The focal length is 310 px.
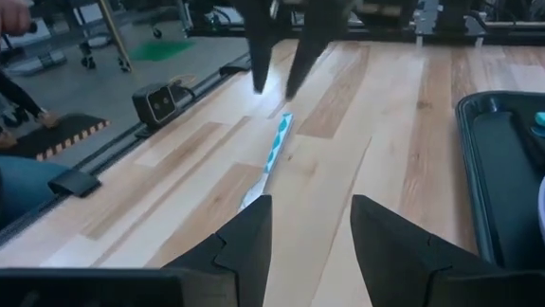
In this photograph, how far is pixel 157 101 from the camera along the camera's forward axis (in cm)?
41.8

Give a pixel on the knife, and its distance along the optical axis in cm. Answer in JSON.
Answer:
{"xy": [273, 156], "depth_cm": 33.9}

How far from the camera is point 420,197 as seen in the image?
0.28m

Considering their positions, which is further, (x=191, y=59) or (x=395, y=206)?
(x=191, y=59)

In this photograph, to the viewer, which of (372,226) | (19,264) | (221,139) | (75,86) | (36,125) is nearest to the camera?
(372,226)

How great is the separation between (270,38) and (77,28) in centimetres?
337.3

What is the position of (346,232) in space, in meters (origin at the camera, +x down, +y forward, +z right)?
(0.066, 0.253, 0.061)

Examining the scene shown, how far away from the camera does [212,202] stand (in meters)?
0.30

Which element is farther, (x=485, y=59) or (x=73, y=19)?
(x=73, y=19)

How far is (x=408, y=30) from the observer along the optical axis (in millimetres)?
637

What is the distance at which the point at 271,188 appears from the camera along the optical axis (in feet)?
1.01

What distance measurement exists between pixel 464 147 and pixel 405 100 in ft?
0.47

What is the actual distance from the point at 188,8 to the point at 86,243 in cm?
73.1

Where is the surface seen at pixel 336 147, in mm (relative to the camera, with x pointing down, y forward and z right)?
(-7, 354, 74)

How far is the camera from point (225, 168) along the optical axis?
0.34m

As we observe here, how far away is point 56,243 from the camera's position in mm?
277

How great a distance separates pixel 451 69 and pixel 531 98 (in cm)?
15.9

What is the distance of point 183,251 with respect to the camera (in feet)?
0.83
